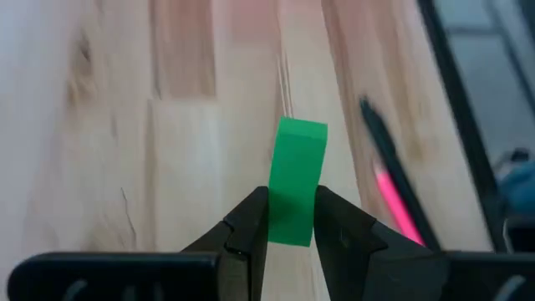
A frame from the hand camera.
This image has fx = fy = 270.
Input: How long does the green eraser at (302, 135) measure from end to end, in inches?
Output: 1.7 inches
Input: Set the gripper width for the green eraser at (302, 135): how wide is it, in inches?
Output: 0.6 inches
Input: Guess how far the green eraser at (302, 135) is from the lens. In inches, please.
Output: 3.5 inches
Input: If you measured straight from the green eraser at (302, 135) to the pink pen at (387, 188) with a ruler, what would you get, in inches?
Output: 4.7 inches
